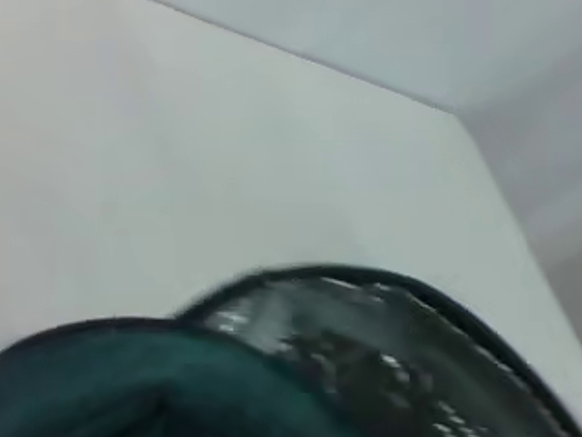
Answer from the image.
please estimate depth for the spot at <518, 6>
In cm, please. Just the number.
78.4
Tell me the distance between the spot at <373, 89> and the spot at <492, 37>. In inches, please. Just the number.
3.7
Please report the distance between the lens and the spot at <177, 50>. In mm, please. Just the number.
589
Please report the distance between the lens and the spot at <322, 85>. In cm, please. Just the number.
72.5
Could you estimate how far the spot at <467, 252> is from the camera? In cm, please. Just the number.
79.1
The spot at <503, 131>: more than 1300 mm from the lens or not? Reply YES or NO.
NO
